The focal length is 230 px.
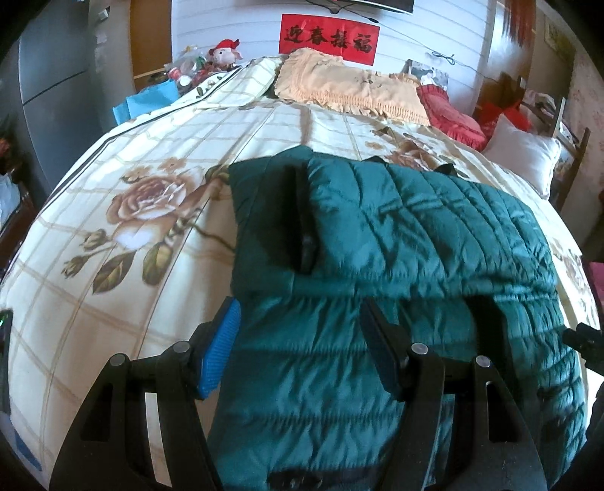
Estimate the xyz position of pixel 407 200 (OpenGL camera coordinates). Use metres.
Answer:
(0.096, 0.041, -0.186)

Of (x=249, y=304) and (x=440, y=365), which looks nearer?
(x=440, y=365)

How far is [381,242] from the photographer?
6.01 inches

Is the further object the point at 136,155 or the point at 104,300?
the point at 136,155

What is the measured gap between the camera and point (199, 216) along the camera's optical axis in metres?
0.253

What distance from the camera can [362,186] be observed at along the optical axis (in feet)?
0.598

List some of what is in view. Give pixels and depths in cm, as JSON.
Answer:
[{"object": "jacket", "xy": [396, 264], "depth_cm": 14.5}, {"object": "orange pillow", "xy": [346, 92], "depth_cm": 75.4}, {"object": "bed", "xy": [125, 234], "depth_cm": 23.2}, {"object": "dark strap", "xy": [302, 215], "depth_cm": 16.4}]

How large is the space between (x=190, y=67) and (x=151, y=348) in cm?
113.2

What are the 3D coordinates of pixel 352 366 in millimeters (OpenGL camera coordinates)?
(35, -78, -134)

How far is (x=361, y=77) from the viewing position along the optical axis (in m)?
0.773

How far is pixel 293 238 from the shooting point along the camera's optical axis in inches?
7.12

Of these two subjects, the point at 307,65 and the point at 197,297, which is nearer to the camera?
the point at 197,297

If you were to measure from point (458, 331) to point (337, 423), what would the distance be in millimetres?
120

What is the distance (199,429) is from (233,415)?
88 mm

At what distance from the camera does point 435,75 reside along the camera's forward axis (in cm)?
80.8

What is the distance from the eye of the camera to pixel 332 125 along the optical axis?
0.490m

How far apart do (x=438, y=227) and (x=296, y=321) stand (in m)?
0.133

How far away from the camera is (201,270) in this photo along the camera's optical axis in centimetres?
20.8
